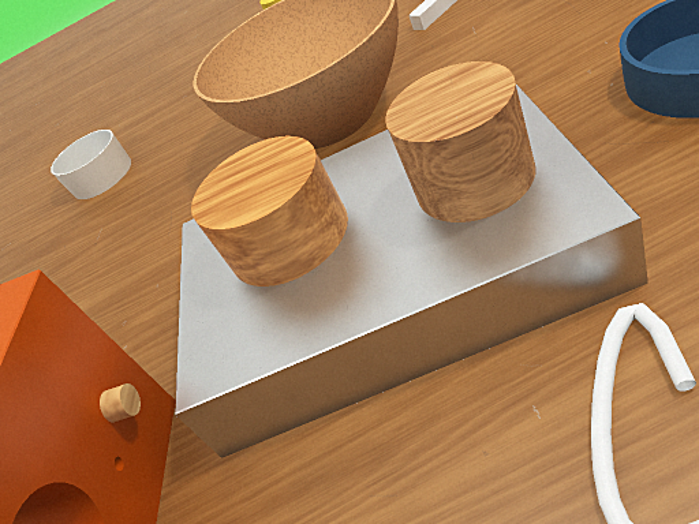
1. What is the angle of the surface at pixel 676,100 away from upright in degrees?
2°.
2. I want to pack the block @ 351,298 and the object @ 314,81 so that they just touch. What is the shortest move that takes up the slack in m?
0.038 metres.
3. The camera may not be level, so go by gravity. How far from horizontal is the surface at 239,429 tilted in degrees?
90°.
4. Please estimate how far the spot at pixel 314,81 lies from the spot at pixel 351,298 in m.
0.133 metres.
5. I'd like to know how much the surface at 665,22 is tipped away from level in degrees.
89°.
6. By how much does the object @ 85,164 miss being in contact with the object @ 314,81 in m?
0.105 metres.
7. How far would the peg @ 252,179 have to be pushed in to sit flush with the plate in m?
0.033 metres.
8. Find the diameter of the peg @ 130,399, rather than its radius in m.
0.012 metres.
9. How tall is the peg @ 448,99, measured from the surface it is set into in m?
0.038 metres.
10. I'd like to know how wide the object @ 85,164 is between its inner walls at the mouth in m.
0.048 metres.
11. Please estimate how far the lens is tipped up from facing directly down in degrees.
50°.
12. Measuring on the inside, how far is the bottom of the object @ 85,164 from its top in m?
0.021 metres.
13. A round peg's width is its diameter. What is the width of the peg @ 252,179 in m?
0.055 metres.
